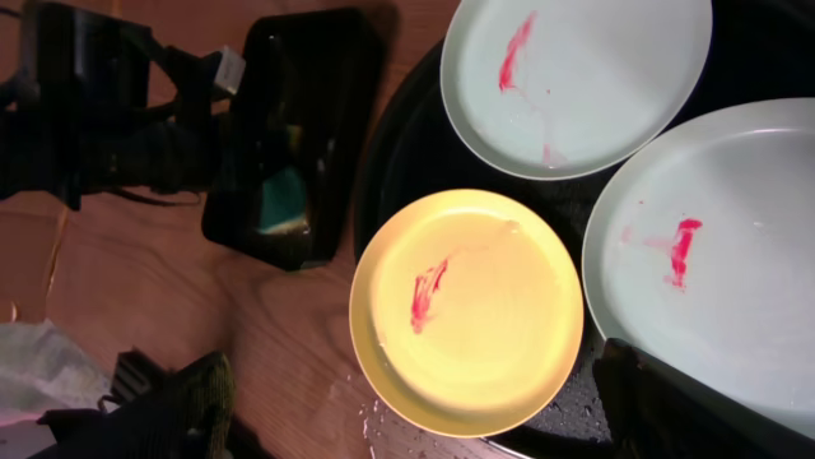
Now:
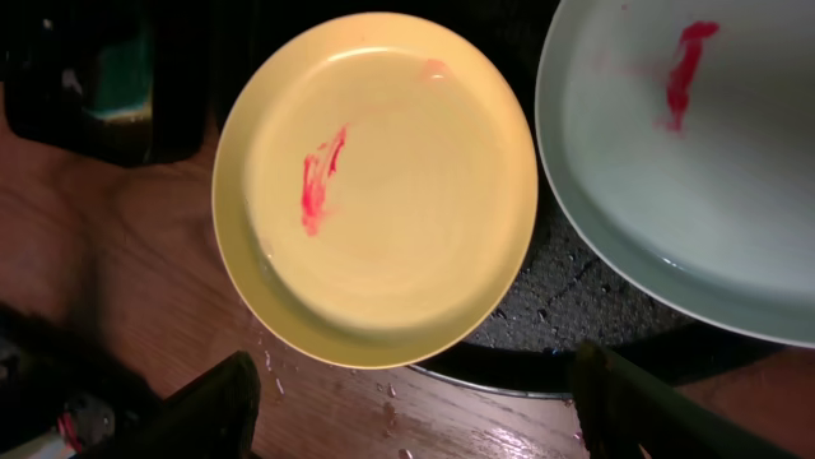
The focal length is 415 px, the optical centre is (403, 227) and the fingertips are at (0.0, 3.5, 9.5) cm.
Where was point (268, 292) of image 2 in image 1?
[381, 371]
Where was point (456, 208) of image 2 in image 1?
[524, 324]
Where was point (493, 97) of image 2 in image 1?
[552, 249]
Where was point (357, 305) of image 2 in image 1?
[446, 388]
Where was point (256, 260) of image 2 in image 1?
[374, 347]
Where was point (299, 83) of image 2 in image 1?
[418, 226]
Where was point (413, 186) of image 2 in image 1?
[494, 305]
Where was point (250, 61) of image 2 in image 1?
[380, 205]
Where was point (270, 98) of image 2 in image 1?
[397, 235]
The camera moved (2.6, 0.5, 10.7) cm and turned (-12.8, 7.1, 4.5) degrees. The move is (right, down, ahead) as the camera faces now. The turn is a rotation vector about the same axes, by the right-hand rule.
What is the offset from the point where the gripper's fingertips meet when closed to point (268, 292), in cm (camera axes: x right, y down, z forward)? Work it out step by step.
Match in image 1: (381, 371)
Lens distortion: small
Without the rotation = (381, 371) rotated by (12.8, -7.1, -4.5) degrees = (339, 277)
Disparity in x = 339 - 268 = 71 px
Pixels from centre = 339 - 403 = -64 px
Depth = (focal length * move right - pixels from centre * move ahead) / disparity = (415 * 2.6 - (-64) * 10.7) / 71 = (1079 - (-684.8)) / 71 = 1763.8 / 71 = 24.8 cm
Right of the camera = (x - centre x) * depth / focal length = (268 - 403) * 24.8 / 415 = -8.1 cm
Down from the camera = (y - centre y) * depth / focal length = (292 - 227) * 24.8 / 415 = 3.9 cm
From the fingertips = (right, down, depth) - fingertips = (-8.1, 3.9, 24.8) - (0.0, 3.5, 9.5) = (-8.1, 0.4, 15.3) cm
Would the fingertips close on that exact spot? no
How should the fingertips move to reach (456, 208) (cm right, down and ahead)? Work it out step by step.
Match in image 1: (524, 324)
Lens distortion: small, but the parallax is too slight for a reliable depth
Depth by eye: about 21.7 cm
Right of the camera = (x - centre x) * depth / focal length = (456 - 403) * 21.7 / 415 = 2.8 cm
Down from the camera = (y - centre y) * depth / focal length = (208 - 227) * 21.7 / 415 = -1.0 cm
From the fingertips = (right, down, depth) - fingertips = (2.8, -1.0, 21.7) - (0.0, 3.5, 9.5) = (2.8, -4.5, 12.2) cm
Would the fingertips close on that exact spot? no
